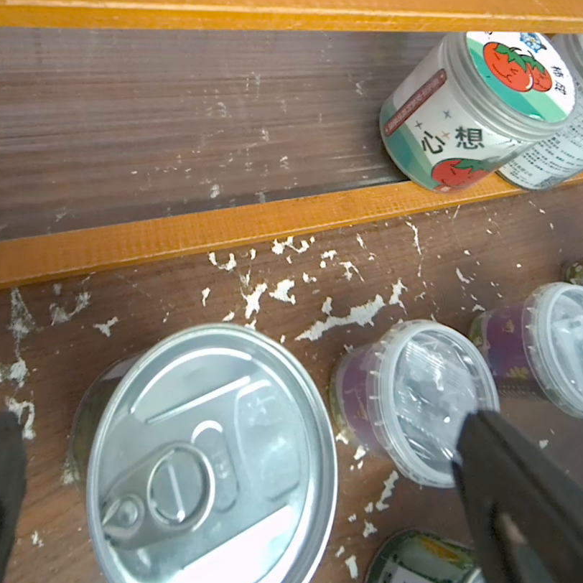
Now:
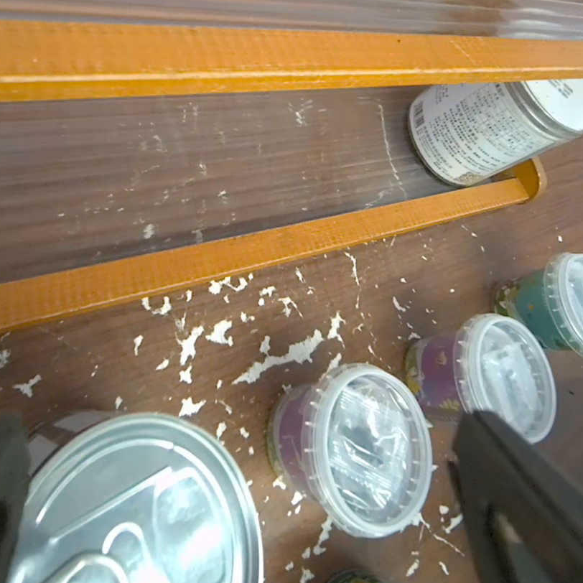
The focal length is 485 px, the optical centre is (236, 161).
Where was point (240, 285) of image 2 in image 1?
[302, 247]
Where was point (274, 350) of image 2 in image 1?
[336, 311]
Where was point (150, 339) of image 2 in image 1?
[217, 292]
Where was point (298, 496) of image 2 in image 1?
[361, 451]
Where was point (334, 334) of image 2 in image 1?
[396, 300]
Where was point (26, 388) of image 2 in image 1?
[105, 328]
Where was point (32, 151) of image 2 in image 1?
[107, 113]
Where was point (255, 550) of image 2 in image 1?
[330, 461]
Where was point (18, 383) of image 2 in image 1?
[97, 323]
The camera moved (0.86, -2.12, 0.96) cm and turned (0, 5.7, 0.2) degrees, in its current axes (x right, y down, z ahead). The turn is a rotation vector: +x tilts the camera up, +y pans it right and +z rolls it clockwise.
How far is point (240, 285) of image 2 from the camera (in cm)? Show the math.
Same point in image 1: (302, 247)
Lens distortion: small, but non-square pixels can throw off triangulation
Depth ≈ 30.1 cm
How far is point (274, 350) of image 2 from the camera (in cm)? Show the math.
Same point in image 1: (336, 311)
Lens distortion: small, but non-square pixels can throw off triangulation
Depth ≈ 29.6 cm
